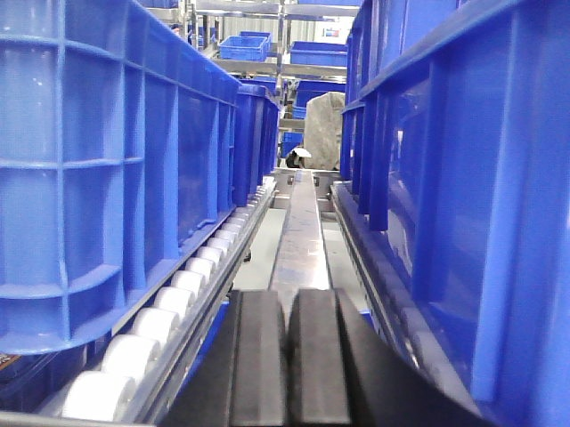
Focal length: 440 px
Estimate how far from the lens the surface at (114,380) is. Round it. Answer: Approx. 8 inches.
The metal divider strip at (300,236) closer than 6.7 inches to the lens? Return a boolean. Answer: False
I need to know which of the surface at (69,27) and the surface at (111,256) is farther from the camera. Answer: The surface at (111,256).
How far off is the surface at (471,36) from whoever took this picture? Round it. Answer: Approx. 9 inches.
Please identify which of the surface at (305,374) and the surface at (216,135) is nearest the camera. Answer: The surface at (305,374).
